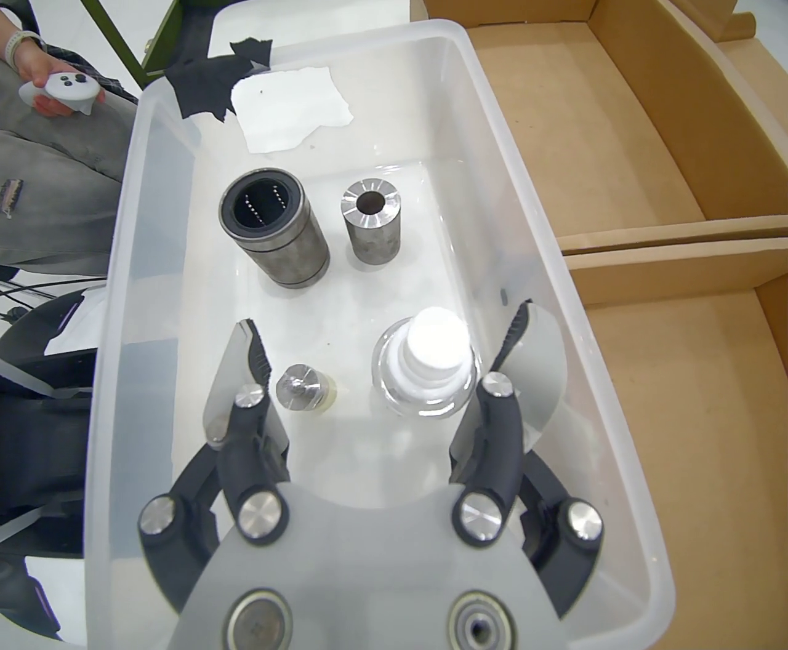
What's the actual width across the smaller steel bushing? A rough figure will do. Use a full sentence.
The smaller steel bushing is roughly 4 cm across.
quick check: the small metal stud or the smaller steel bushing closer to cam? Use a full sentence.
Of the small metal stud and the smaller steel bushing, the one in front from the camera's view is the small metal stud.
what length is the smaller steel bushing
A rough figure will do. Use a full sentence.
The span of the smaller steel bushing along its longest direction is 6 cm.
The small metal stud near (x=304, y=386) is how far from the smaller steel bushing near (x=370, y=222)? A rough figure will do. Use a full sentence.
The straight-line distance between the smaller steel bushing and the small metal stud is 11 cm.
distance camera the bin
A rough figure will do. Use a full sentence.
The camera's distance to the bin comes out to 14 cm.
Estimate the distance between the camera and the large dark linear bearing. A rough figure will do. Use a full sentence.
The large dark linear bearing appears at a camera distance of 16 cm.
